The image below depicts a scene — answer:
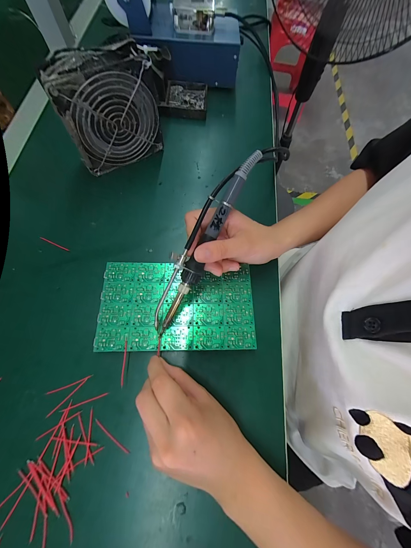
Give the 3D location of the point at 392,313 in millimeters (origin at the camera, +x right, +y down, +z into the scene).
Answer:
(127, 27, 149)

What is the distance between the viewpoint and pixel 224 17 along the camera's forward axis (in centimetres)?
36.0

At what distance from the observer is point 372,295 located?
0.161m

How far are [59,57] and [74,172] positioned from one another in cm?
13.8

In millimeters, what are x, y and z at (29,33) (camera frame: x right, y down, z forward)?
(-335, -457, 416)

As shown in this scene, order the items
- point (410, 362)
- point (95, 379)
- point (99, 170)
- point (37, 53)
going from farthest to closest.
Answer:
point (37, 53), point (99, 170), point (95, 379), point (410, 362)

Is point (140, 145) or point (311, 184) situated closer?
point (140, 145)

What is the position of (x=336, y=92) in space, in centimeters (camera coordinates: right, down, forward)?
(105.6, -146.3, 174.3)

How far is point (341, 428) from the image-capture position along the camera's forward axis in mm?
175

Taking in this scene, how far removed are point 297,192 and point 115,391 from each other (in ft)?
4.616

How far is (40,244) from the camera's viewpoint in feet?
0.942

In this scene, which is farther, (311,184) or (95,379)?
(311,184)

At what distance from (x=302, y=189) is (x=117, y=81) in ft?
4.319

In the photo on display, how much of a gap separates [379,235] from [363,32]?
60.8cm

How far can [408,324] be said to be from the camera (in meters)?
0.140

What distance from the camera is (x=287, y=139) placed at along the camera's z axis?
85.7 centimetres

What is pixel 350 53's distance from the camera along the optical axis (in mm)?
500

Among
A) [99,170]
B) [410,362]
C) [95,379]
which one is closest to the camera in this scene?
[410,362]

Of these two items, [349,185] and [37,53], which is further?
[37,53]

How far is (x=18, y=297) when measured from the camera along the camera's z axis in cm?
25.7

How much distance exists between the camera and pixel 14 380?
0.231 m

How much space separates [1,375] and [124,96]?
34.1cm
